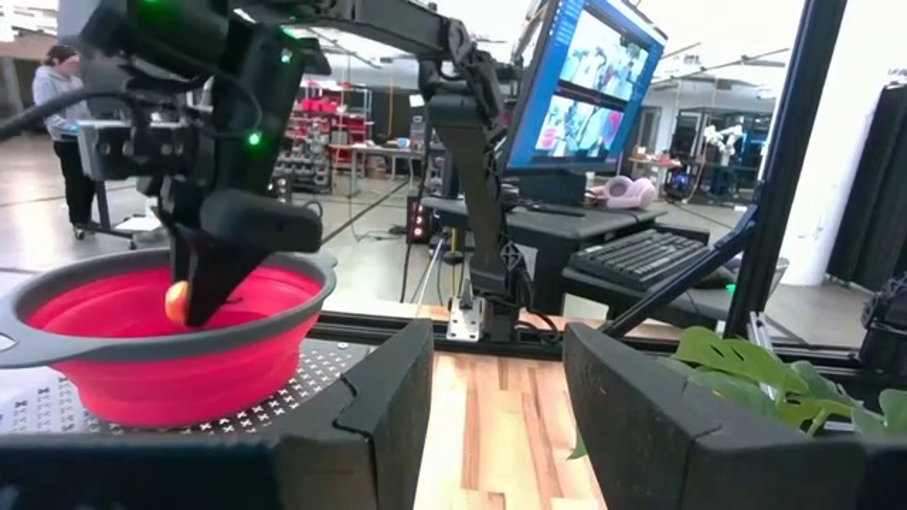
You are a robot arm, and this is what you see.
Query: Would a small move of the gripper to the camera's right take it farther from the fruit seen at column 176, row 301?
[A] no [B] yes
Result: [B] yes
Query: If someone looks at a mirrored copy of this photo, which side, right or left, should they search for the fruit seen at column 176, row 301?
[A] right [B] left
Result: [A] right
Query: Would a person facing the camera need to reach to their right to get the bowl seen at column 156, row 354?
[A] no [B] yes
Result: [B] yes
